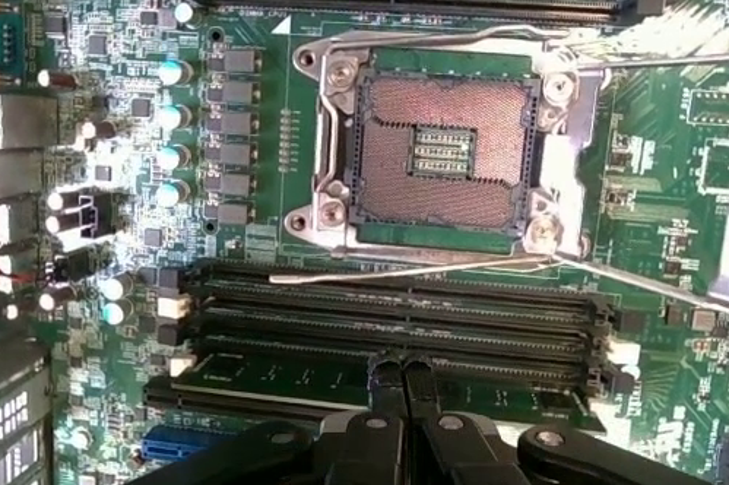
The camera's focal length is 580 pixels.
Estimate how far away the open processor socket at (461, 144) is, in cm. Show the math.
Physical size ~ 8.4 cm
Edge pixels: (317, 137), (581, 151)
Size in the image = sqrt((581 - 317)**2 + (151 - 137)**2) = 264 px
Distance from the camera = focal length * physical size / size in the image = 580 * 8.4 / 264 = 18.5 cm
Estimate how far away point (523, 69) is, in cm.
18.5
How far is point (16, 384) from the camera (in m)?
0.203
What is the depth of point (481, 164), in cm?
18.9
